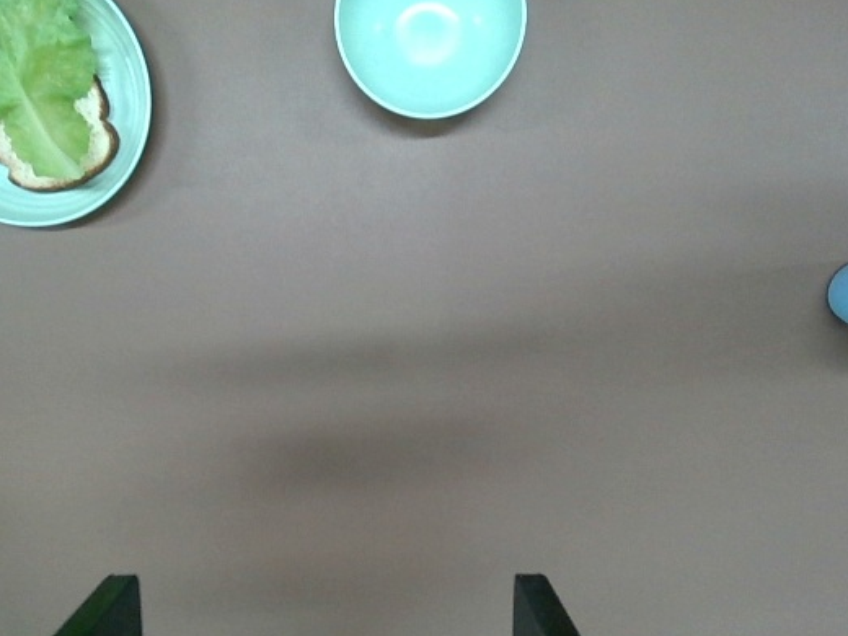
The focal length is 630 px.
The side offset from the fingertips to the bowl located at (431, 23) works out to six centimetres right.
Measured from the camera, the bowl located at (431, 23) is forty-eight centimetres away.
